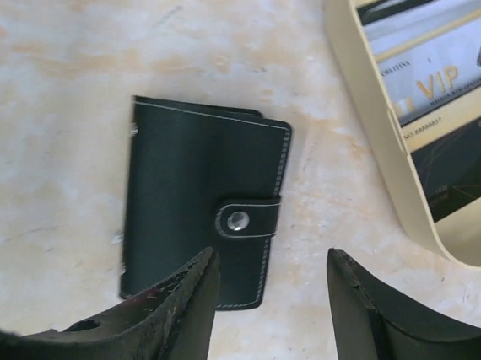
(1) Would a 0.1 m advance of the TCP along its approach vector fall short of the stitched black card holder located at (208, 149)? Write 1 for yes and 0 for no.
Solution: 0
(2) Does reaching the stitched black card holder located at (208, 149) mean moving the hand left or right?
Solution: left
